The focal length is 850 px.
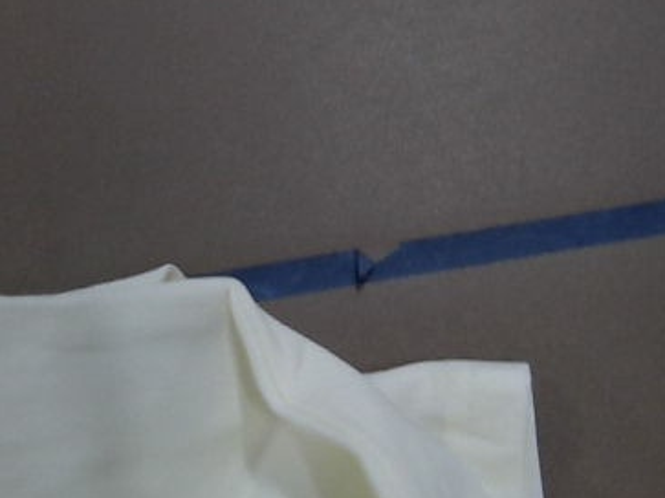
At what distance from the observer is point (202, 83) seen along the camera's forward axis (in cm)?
24.6

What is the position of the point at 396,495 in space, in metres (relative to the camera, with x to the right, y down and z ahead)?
(0.013, 0.049, 0.166)

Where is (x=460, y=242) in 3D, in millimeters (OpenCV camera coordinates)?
(34, -2, 226)

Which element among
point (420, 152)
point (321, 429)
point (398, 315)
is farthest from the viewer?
point (420, 152)

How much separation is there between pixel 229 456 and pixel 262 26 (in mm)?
133

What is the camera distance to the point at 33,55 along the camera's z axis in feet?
0.81

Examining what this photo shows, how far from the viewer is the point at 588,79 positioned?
0.25 metres

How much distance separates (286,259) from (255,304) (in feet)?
0.07

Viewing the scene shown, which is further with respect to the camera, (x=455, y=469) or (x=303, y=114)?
(x=303, y=114)

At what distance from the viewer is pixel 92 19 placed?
255 millimetres

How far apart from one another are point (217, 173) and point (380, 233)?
0.05 meters

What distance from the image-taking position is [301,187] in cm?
23.2

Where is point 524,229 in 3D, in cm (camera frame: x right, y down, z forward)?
(5.2, -0.5, 22.8)

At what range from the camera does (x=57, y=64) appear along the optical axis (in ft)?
0.81

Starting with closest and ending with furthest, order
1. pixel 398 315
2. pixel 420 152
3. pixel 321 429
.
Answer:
pixel 321 429 < pixel 398 315 < pixel 420 152

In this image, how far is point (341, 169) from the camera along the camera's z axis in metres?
0.23

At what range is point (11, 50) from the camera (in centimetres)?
24.9

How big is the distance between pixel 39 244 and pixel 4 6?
0.269 feet

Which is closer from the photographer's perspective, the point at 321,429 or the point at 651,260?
the point at 321,429

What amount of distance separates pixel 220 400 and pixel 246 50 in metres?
0.11

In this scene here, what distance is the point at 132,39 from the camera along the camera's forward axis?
252mm

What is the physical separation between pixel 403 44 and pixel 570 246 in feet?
0.26

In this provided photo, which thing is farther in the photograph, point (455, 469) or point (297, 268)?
point (297, 268)
